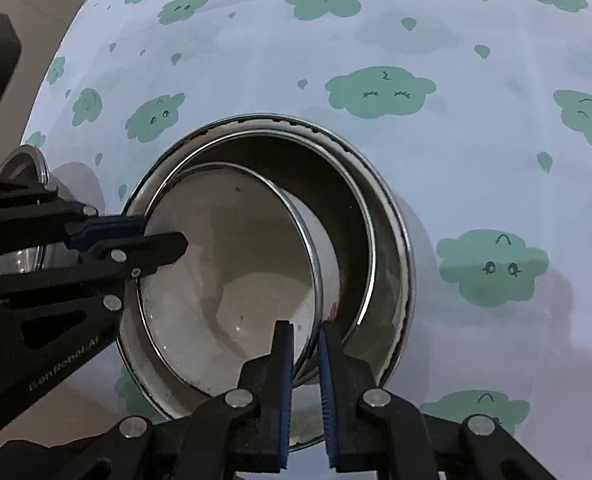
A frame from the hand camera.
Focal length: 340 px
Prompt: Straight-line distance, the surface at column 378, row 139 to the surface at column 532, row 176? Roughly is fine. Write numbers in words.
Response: ten centimetres

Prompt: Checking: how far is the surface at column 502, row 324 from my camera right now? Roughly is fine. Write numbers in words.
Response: sixteen centimetres

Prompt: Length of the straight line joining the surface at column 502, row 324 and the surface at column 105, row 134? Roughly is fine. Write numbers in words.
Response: thirty-six centimetres

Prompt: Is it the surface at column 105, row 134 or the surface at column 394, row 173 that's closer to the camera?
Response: the surface at column 394, row 173

